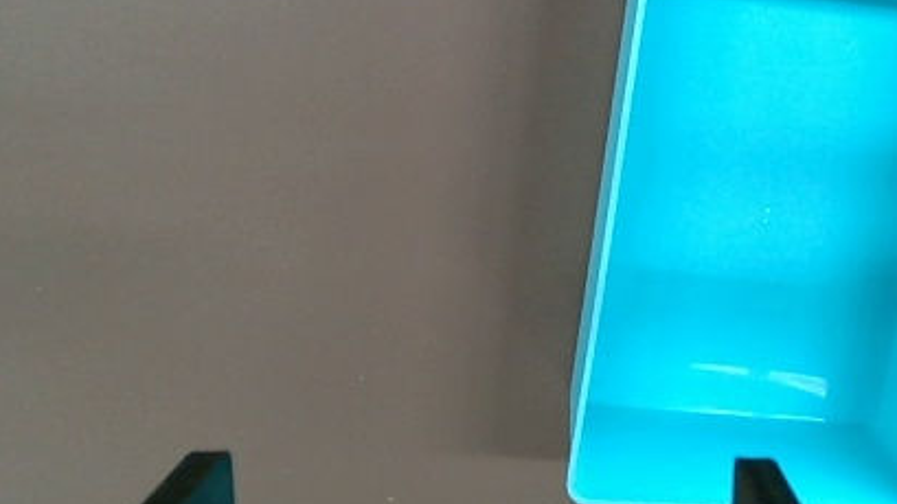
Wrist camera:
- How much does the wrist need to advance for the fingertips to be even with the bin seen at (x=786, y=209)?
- about 0.390m
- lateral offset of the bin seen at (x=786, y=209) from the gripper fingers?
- 0.171m to the right
